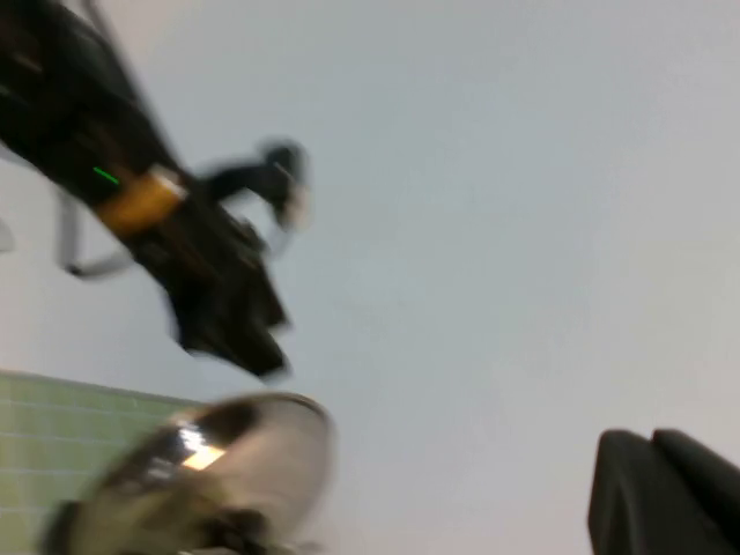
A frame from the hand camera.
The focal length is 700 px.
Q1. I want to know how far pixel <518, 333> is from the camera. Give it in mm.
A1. About 708 millimetres.

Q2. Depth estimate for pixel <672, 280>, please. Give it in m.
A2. About 0.641 metres.

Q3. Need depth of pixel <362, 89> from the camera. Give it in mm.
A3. About 822 millimetres.

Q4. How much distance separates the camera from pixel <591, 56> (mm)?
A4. About 695 millimetres.

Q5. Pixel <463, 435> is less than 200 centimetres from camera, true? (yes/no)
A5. Yes.

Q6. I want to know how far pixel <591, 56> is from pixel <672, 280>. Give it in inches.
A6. About 9.2 inches.

